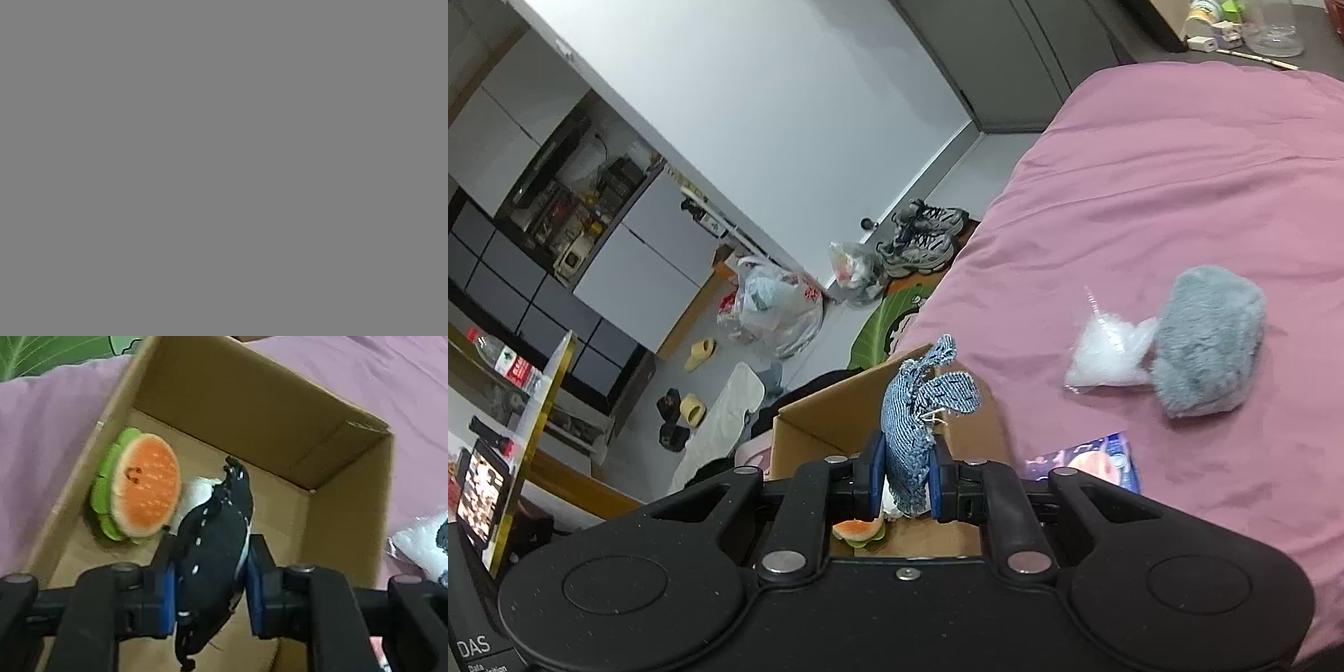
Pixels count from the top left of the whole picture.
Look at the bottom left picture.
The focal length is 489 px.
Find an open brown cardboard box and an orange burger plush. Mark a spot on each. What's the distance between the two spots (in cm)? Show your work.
Open brown cardboard box: pixel (351, 518), depth: about 27.3 cm
Orange burger plush: pixel (141, 488), depth: about 25.4 cm
Gap across the image: about 12.0 cm
Depth gap = 27.3 - 25.4 = 1.9 cm
Straight-line distance = sqrt(gap across the image^2 + depth gap^2) = sqrt(12.0^2 + 1.9^2) = 12.1 cm
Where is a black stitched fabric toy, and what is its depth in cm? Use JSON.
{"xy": [214, 544], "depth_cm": 12.9}
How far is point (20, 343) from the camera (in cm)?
84.4
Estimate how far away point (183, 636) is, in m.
0.13
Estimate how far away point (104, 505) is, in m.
0.25
